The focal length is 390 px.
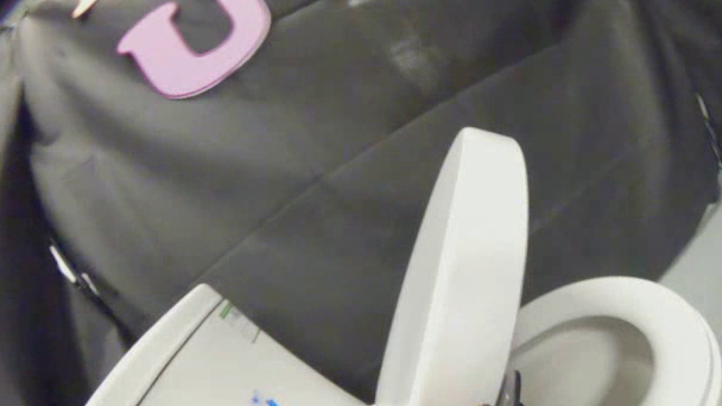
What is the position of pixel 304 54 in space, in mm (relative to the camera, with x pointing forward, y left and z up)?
(693, 130, 322)

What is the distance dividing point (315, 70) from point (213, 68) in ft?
0.682

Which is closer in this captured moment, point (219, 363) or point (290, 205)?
point (219, 363)

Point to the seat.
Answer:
[673, 354]

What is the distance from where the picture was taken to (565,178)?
2.478ft

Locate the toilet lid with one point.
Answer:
(462,277)

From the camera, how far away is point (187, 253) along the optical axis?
0.686 meters

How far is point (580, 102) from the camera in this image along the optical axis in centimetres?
75.2

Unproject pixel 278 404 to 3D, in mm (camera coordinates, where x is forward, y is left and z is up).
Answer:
(423, 125, -272)

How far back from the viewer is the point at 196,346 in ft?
1.333

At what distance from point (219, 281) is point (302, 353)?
0.743 ft

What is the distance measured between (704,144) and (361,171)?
36.95 inches

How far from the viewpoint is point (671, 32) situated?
2.677 ft

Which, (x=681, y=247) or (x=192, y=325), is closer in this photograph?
(x=192, y=325)

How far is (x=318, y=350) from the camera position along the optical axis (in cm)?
72.0

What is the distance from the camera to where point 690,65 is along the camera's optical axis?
832mm

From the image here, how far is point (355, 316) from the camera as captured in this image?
28.62 inches

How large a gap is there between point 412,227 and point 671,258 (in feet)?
2.337

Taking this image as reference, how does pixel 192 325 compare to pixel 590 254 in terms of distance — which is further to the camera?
pixel 590 254
